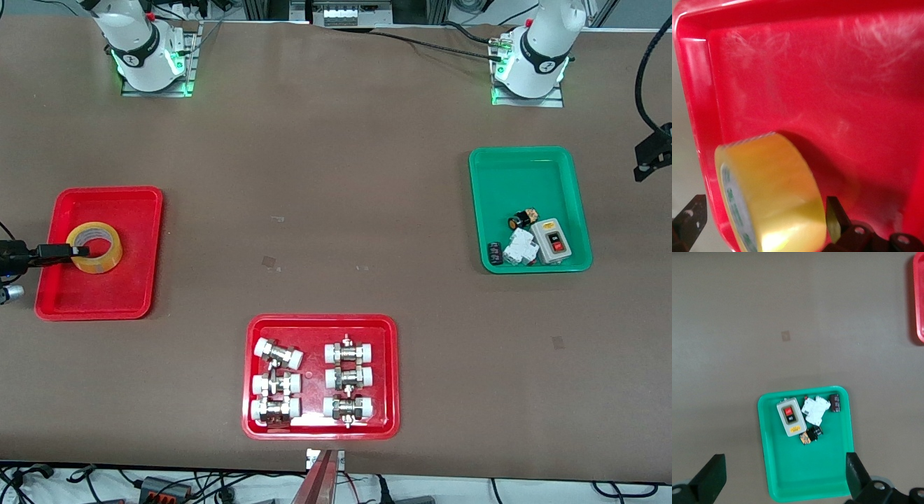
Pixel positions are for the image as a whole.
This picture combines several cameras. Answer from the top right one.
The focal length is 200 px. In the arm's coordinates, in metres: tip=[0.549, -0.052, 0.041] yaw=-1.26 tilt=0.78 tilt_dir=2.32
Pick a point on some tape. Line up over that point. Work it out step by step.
Tape: pixel (776, 194)
Where the gripper would land: (768, 200)
Gap right in the picture ≈ 0.020 m
Gap up in the picture ≈ 0.026 m
Picture right, in the arm's axes = (cos(yaw), sin(yaw)) = (cos(-1.26), sin(-1.26)) = (0.306, -0.952)
Picture up, in the arm's axes = (-sin(yaw), cos(yaw)) = (0.952, 0.306)
Move = gap right × picture right + gap up × picture up = 0.020 × (0.306, -0.952) + 0.026 × (0.952, 0.306) = (0.031, -0.011) m
Target = tip + move = (0.549, -0.052) + (0.031, -0.011) = (0.580, -0.063) m
Length of the move = √(0.031² + (-0.011)²) = 0.033 m
Already lined up (within 0.02 m)? 0.033 ≥ 0.02, so no
